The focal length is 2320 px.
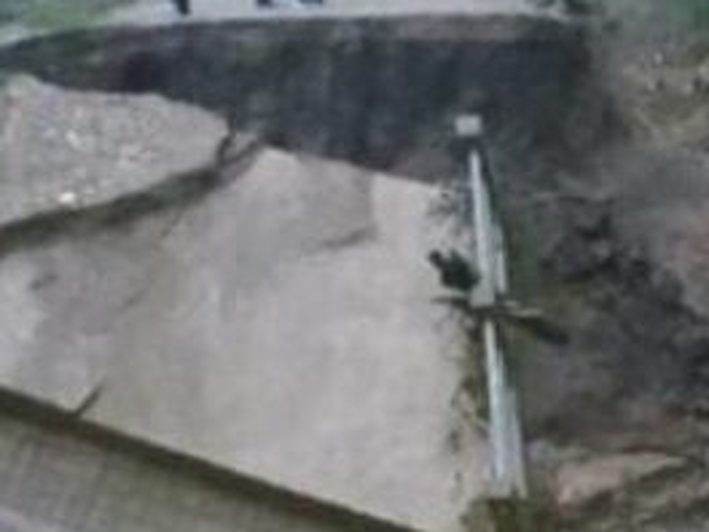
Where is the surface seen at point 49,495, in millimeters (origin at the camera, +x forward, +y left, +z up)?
(9855, 1302, -981)

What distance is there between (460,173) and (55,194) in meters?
4.51

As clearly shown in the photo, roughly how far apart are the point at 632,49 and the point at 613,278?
232cm

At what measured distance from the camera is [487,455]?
10205mm

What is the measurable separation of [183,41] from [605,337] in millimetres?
4604

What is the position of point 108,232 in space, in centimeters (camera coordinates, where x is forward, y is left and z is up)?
(1121, 119, 16)

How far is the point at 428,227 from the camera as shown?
1181 centimetres

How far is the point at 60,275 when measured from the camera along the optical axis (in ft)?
35.1

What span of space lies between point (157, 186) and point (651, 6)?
27.9 ft

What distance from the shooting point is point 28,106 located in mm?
12008

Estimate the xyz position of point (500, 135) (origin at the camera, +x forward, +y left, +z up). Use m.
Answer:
(17.97, -1.12, 1.00)

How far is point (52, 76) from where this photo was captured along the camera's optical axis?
18.5 m

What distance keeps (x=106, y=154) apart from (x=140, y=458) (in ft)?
7.46

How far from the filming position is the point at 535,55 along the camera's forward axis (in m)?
18.3

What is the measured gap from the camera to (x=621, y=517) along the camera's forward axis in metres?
14.0

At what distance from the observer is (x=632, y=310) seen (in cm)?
1652

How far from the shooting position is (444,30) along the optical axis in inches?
731
